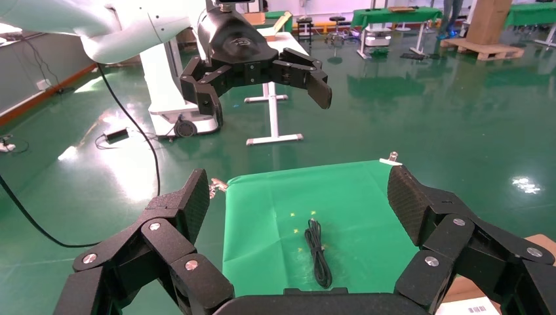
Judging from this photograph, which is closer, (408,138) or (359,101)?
(408,138)

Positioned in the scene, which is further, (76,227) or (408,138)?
(408,138)

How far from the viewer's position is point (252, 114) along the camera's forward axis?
2.239m

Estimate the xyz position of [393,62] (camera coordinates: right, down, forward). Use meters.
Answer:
(1.275, -1.105, 3.189)

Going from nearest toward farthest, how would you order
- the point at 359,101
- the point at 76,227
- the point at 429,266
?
the point at 429,266 < the point at 76,227 < the point at 359,101

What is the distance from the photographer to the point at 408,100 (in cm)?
226.5

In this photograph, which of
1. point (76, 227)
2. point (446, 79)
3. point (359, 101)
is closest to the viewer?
point (76, 227)

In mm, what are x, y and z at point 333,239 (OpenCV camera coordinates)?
(135, 199, 719)

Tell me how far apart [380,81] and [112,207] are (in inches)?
94.26

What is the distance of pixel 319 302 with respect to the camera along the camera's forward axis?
6.7 cm

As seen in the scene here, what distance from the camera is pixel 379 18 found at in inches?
119.37

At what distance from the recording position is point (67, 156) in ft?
5.945

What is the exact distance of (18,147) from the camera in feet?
6.277

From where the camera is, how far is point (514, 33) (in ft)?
12.594

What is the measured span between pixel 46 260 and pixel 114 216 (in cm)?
29.4

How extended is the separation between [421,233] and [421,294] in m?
0.054

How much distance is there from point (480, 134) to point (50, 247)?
236.4 cm

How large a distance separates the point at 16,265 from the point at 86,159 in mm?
826

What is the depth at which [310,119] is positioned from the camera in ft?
6.781

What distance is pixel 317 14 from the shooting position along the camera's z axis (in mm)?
3808

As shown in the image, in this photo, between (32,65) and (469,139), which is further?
(32,65)

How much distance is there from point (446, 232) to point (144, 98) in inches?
114.34

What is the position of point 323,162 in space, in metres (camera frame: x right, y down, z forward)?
(0.246, 0.010, 1.615)
